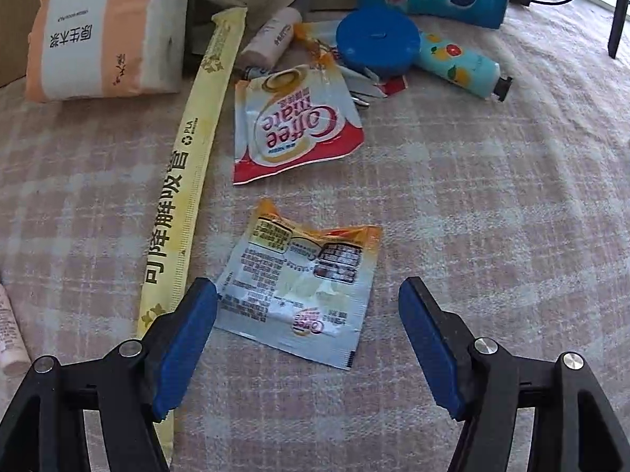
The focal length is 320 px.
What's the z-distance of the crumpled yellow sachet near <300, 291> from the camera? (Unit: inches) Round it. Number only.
5

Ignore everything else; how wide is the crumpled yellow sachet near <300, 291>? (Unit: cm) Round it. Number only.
6

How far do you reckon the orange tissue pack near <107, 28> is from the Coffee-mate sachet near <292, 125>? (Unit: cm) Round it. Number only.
11

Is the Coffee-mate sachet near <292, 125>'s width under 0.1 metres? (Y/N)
Y

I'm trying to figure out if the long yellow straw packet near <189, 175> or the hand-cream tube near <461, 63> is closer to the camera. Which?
long yellow straw packet

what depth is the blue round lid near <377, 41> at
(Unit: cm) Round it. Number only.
16

